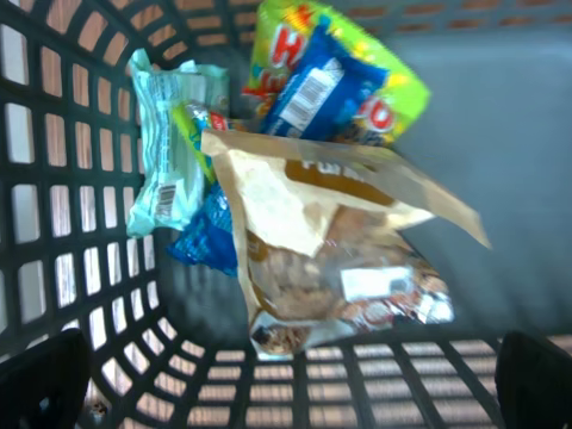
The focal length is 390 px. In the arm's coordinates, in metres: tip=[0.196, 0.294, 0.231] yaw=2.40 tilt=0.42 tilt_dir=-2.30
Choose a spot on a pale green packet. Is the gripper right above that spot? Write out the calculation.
Pale green packet: pixel (169, 198)
Spot straight below the gripper: (287, 268)
Gap right in the picture: about -0.080 m
Gap up in the picture: about 0.038 m
Picture right, in the arm's axes = (cos(yaw), sin(yaw)) = (cos(2.40), sin(2.40)) = (-0.737, 0.675)
Picture up, in the arm's axes = (-sin(yaw), cos(yaw)) = (-0.675, -0.737)
Move = gap right * picture right + gap up * picture up = -0.080 * (-0.737, 0.675) + 0.038 * (-0.675, -0.737) = (0.033, -0.082) m
Goal = tip + move = (0.196, 0.294) + (0.033, -0.082) = (0.229, 0.212) m
Distance to move = sqrt(0.033^2 + (-0.082)^2) = 0.088 m
Lined up (within 0.02 m)? 0.088 >= 0.02, so no
